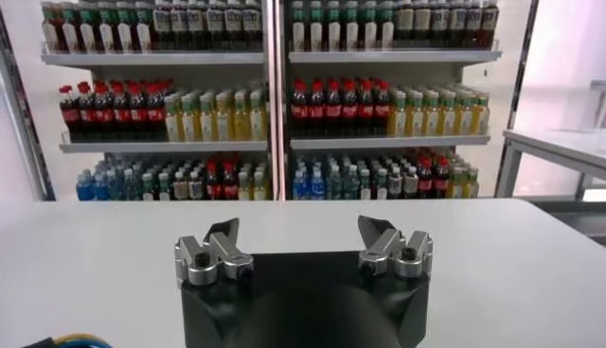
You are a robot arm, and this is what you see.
Is the spot at pixel column 304, row 250 farther from the camera than the spot at pixel column 585, row 177, or is it the other way around?
=> spot at pixel column 585, row 177
Is the gap between the camera and the spot at pixel column 531, row 249 smaller than 0.18 metres?
=> No.
What's the distance to the spot at pixel column 290, row 248 from the camera position? Give it in m. A rough figure will do. Leave out the unit.
=> 0.4
Which is farther out, the spot at pixel column 446, row 68 or the spot at pixel column 20, row 195?
=> spot at pixel column 20, row 195
I want to know how far the spot at pixel column 147, row 137 is from the camera. Give it in m. A rough figure will do. Leave out the unit.
=> 1.4
Between the spot at pixel column 304, row 250 and the spot at pixel column 147, row 137, how far is it? Give it in m. A rough figure will do. Leave out the unit.
=> 1.2
The spot at pixel column 585, row 177 to the spot at pixel column 20, row 195, how far? Give it in m. A rough figure will do. Leave out the unit.
=> 3.8
